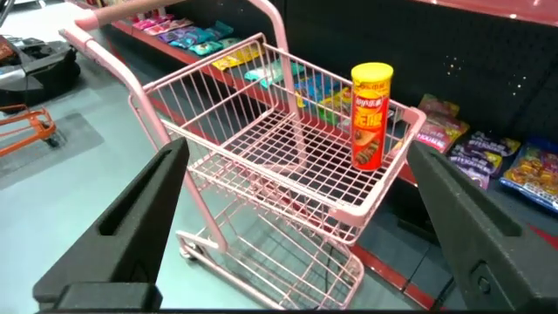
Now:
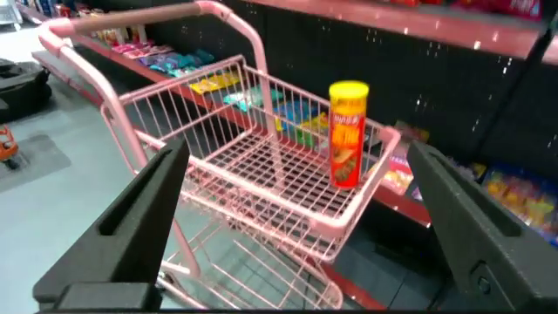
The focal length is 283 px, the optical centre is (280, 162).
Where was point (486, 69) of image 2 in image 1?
[526, 39]
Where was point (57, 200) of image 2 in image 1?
[95, 175]
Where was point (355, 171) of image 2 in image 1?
[377, 153]
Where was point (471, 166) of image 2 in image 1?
[503, 142]
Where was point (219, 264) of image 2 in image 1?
[245, 237]
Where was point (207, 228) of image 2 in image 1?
[232, 202]
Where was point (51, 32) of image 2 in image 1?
[76, 26]
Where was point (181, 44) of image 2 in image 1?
[200, 16]
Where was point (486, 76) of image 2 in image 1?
[527, 46]
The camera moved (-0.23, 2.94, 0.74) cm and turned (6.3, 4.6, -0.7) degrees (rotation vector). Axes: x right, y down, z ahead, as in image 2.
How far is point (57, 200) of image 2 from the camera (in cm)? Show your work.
Match in image 1: (95, 175)
Lens distortion: small
Corrected for the turn = (95, 175) rotated by (-6.3, -4.6, 0.7) degrees = (58, 206)
Shift in y = 206 - 200 = 6 px, too small to triangulate
Depth ≈ 135.7 cm
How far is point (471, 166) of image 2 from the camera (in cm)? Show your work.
Match in image 1: (503, 142)
Lens distortion: small
Corrected for the turn = (503, 142) rotated by (-6.3, -4.6, 0.7) degrees = (468, 176)
Shift in y = 176 - 166 = 10 px
Pixels from centre = 176 - 162 = 14 px
Depth = (focal length · move down - pixels from centre · move ahead) / shift = (283 · 2.94 - 14 · 0.74) / 10 = (832.02 - 10.36) / 10 = 821.66 / 10 = 82.2 cm
